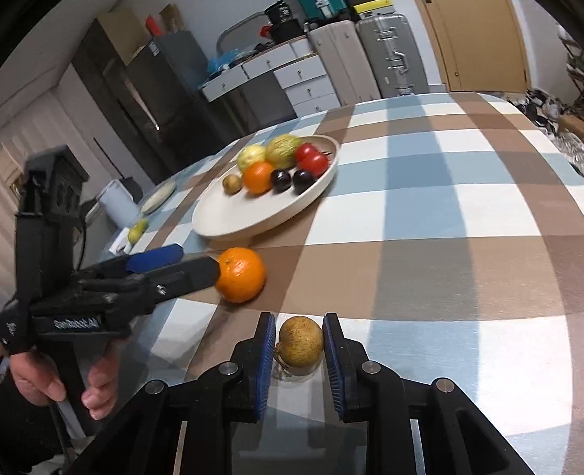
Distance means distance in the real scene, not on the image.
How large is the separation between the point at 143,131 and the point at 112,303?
9.437 ft

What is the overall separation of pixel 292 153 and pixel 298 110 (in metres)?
1.661

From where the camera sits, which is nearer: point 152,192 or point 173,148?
point 152,192

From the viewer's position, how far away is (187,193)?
0.492 m

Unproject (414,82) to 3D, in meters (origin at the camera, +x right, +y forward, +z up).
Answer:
(0.797, 1.250, 1.062)

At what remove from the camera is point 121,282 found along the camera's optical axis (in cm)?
10.3

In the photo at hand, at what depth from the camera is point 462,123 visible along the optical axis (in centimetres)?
25.3

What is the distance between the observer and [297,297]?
0.568 feet

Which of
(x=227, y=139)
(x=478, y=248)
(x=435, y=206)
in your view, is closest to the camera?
(x=478, y=248)

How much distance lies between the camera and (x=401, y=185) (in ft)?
0.696

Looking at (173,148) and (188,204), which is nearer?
(188,204)

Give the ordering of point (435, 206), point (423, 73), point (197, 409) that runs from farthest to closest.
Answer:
point (423, 73) > point (435, 206) > point (197, 409)

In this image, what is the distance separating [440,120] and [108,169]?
12.500 feet

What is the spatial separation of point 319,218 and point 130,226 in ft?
3.533

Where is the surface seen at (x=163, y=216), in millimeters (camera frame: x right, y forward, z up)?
(-266, 461, 49)

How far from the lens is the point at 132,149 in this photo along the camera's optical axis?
7.925ft

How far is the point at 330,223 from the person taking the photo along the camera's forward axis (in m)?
0.216

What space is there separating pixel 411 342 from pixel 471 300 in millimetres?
46

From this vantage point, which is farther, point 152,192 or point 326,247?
point 152,192

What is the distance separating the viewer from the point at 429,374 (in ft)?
0.319

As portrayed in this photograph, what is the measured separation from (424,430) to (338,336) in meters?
0.055

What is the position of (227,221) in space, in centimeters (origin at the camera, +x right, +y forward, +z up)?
(-7.9, 29.7, 2.1)

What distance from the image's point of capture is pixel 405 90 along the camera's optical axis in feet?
4.325
